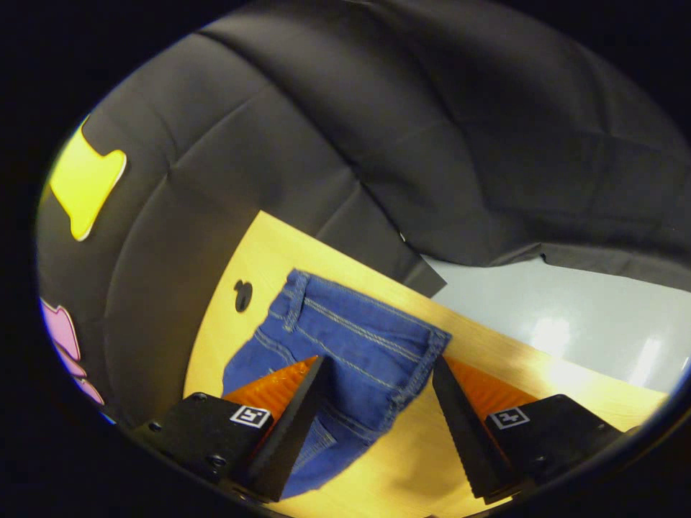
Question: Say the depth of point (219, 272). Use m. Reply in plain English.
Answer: The estimated depth of point (219, 272) from the camera is 0.416 meters.

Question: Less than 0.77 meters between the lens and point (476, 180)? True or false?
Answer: True

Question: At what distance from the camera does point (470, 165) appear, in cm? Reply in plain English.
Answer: The camera is separated from point (470, 165) by 39.9 centimeters.

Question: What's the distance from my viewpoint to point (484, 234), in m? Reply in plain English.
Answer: Point (484, 234) appears at a camera distance of 0.585 meters.

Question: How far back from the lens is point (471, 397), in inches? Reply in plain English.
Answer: The distance between the lens and point (471, 397) is 2.9 inches.

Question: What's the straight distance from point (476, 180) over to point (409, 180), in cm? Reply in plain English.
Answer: The straight-line distance between point (476, 180) and point (409, 180) is 16.1 centimeters.

